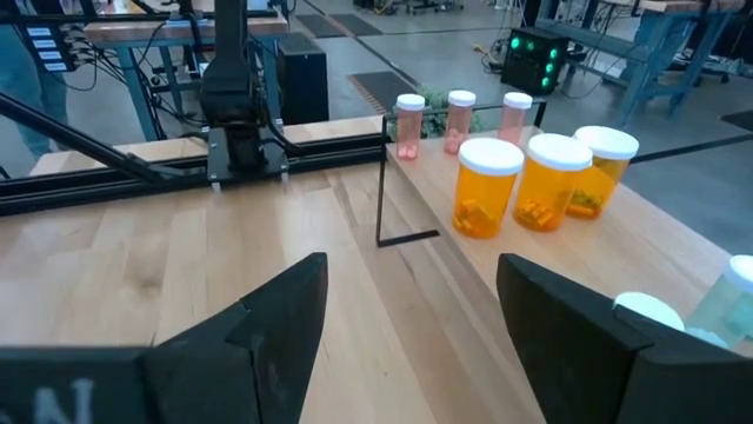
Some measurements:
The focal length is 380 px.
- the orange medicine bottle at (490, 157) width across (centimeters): 4
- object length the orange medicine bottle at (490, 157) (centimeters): 7
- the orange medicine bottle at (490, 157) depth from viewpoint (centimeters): 27
